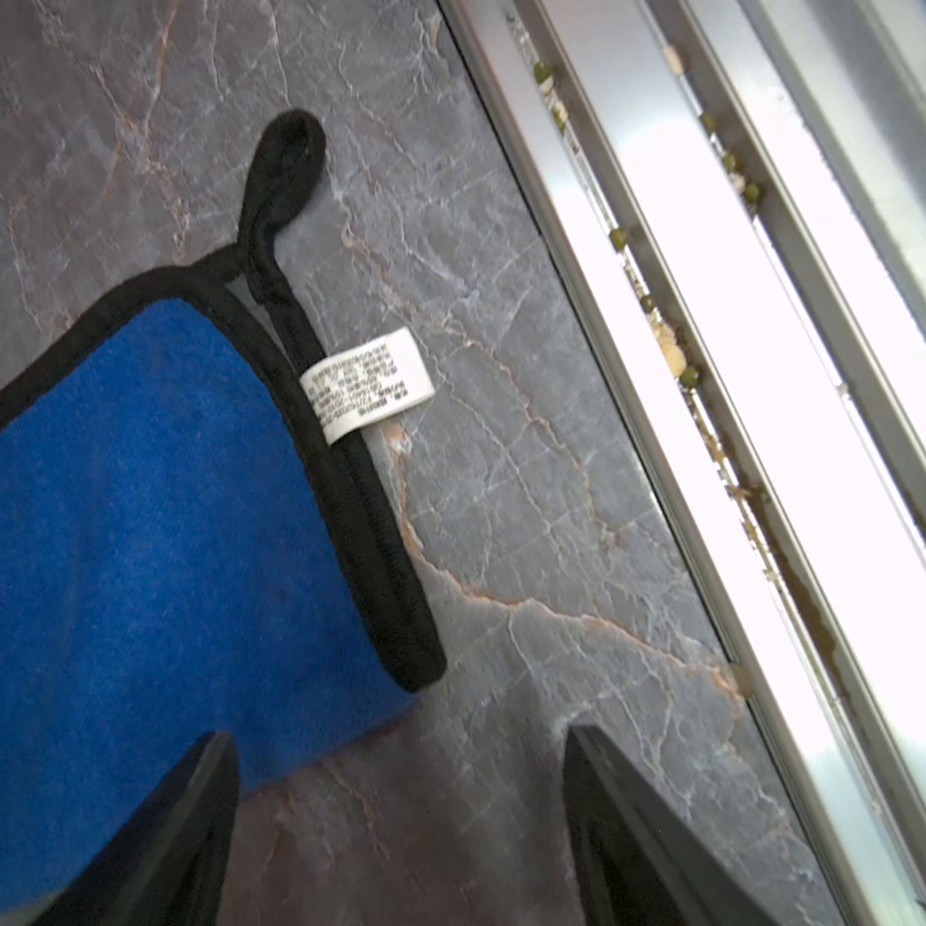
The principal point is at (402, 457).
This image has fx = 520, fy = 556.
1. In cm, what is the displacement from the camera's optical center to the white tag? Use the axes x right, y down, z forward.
(-0.8, -2.0, 14.6)
